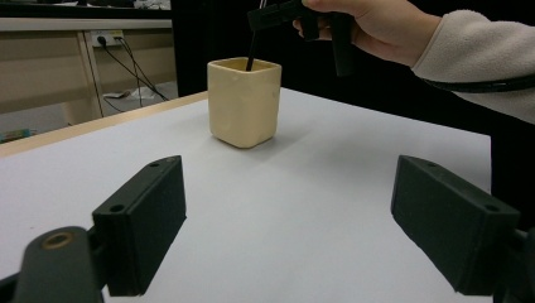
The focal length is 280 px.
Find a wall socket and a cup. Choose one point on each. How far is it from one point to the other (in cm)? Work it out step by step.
Wall socket: at (112, 34), depth ≈ 139.2 cm
Cup: at (244, 91), depth ≈ 34.6 cm
Offset in the image plane ≈ 92.5 cm
Depth offset = 139.2 - 34.6 = 104.6 cm
Total distance = √(offset in the image plane² + depth offset²) = √(92.5² + 104.6²) = 139.6 cm
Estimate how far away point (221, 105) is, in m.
0.372
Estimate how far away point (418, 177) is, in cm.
9.2
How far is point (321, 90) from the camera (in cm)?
97.2
